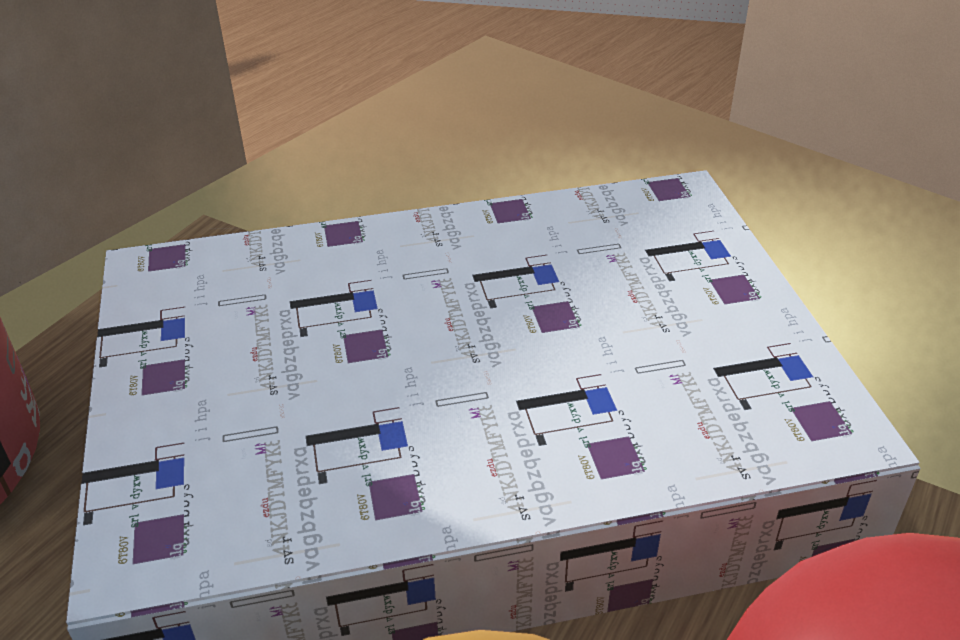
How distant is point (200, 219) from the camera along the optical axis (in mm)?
374

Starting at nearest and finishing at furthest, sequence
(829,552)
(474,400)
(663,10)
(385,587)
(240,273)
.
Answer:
(829,552) < (385,587) < (474,400) < (240,273) < (663,10)

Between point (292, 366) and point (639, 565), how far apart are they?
0.10 m

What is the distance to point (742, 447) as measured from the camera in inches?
9.39

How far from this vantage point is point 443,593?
0.23m

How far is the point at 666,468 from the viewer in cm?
23.4

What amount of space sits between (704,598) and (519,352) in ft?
0.25

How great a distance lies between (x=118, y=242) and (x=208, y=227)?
3.2 cm

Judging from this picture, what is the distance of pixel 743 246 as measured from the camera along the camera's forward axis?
29.9 centimetres

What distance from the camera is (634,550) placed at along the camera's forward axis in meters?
0.23

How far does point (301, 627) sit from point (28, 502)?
3.93 inches

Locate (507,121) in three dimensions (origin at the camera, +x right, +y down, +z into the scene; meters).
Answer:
(0.012, -0.085, 0.428)

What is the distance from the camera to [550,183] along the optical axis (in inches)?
15.39

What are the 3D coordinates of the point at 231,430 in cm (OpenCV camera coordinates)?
(-6.1, 2.7, 24.5)

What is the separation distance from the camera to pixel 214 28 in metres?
0.66

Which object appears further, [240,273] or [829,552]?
[240,273]

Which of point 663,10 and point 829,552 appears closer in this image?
point 829,552

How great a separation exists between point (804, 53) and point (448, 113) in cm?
153.2

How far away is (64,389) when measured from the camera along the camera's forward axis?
0.31m

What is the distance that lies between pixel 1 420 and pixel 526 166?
0.716 ft

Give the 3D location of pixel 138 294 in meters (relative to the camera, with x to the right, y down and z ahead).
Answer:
(-0.097, -0.007, 0.285)

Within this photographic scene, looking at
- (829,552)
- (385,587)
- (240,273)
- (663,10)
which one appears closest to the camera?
(829,552)
